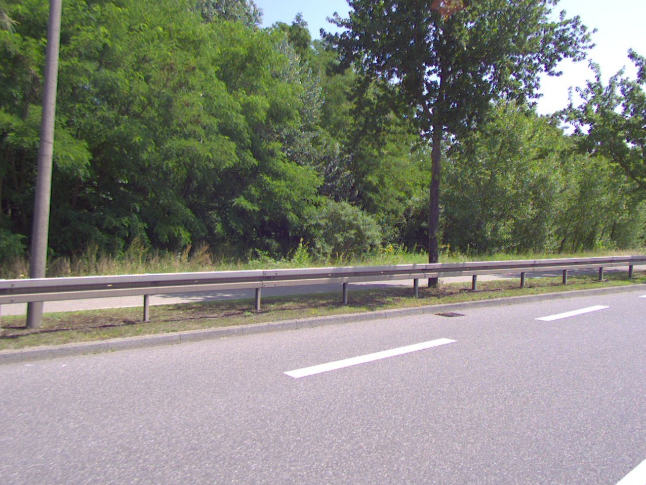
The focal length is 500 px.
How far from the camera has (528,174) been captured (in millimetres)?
23893

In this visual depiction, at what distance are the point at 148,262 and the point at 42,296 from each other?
7847 mm

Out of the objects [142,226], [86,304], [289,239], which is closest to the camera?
[86,304]

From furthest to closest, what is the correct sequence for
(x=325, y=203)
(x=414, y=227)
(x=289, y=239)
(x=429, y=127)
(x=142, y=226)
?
(x=414, y=227), (x=289, y=239), (x=325, y=203), (x=142, y=226), (x=429, y=127)

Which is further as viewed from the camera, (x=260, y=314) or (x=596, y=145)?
(x=596, y=145)

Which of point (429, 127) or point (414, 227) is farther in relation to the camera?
point (414, 227)

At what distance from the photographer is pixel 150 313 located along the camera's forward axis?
8.34 metres

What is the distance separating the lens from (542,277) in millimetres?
15852

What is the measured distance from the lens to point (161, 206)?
51.4 ft

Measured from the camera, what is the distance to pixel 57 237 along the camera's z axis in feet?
46.1

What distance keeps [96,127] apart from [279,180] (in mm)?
7169

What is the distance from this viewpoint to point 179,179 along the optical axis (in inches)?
818

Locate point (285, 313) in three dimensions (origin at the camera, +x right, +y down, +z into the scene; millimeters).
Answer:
(-659, 1172, 8663)

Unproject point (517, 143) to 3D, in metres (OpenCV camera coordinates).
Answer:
(8.92, -4.38, 23.29)

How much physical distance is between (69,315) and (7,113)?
5.43 metres

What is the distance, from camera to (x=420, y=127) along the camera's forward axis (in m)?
13.0

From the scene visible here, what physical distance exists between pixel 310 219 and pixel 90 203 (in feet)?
26.1

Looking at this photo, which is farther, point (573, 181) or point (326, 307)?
point (573, 181)

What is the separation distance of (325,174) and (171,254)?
9172mm

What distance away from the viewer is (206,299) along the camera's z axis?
10090 mm

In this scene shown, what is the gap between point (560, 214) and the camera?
2891 cm

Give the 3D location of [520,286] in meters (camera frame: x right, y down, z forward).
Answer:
(5.13, 1.10, 13.27)

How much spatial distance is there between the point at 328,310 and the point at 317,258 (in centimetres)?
962
